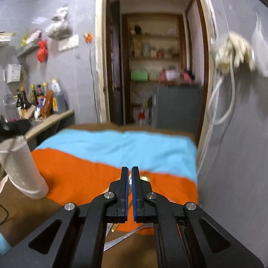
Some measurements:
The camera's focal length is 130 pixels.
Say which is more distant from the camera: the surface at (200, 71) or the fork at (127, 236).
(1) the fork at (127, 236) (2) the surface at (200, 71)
2
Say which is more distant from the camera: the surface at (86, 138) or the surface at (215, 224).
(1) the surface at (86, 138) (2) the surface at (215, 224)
1
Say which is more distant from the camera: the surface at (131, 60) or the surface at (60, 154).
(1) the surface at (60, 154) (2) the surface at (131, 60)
2
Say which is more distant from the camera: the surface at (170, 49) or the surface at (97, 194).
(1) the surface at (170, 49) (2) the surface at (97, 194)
1
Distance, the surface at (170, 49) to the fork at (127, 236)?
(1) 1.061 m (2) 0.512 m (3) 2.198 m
3
